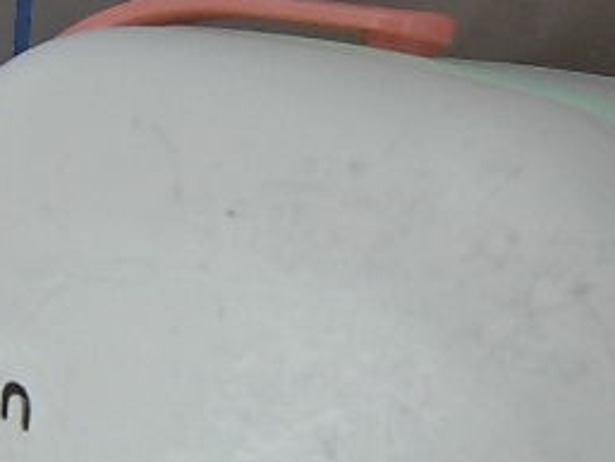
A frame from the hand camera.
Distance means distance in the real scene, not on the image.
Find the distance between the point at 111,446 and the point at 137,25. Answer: Going straight from the point at 111,446 to the point at 137,25 covers 83mm.
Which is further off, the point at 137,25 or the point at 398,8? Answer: Comparing the point at 137,25 with the point at 398,8, the object at greater depth is the point at 398,8.
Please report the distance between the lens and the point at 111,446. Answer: The camera depth at the point at 111,446 is 186mm.
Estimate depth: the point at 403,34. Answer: The camera depth at the point at 403,34 is 194mm.
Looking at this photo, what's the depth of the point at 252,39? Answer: Looking through the camera, the point at 252,39 is about 192mm away.
